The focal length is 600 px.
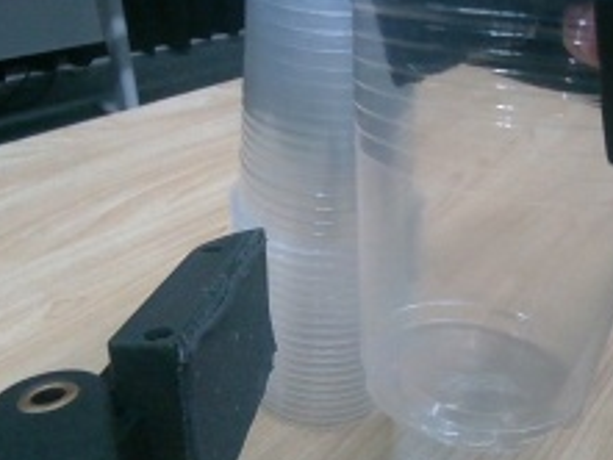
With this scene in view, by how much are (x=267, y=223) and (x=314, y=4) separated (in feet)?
0.235

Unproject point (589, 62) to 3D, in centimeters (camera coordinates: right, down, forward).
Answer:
(3.8, -2.3, 7.8)

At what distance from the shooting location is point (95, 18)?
1.763m

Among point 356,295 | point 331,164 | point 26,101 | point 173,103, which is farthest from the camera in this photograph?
point 26,101

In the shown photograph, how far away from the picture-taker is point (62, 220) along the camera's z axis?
383 mm

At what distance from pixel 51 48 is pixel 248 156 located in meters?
1.710

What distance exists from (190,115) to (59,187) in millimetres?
137

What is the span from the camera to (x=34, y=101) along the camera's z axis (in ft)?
6.801

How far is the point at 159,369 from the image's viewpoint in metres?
0.071

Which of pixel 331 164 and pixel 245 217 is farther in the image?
pixel 245 217

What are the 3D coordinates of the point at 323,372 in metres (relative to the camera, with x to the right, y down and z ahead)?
(0.007, 0.055, 0.230)

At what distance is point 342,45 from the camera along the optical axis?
0.562ft

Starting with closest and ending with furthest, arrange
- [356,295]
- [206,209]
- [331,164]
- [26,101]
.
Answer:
[331,164], [356,295], [206,209], [26,101]

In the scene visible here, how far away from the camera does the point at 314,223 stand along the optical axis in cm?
19.8

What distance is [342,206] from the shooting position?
0.639 feet

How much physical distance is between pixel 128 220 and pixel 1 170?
112mm

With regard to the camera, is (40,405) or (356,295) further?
(356,295)

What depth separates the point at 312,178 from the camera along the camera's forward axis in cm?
19.2

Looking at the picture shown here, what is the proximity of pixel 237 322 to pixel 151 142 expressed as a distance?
1.344 feet

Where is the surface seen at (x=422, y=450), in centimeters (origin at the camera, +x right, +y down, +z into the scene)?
(4.8, 9.0, 23.9)

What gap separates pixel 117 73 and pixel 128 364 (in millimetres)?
1892

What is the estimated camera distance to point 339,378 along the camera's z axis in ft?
0.761

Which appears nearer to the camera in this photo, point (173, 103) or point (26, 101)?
point (173, 103)
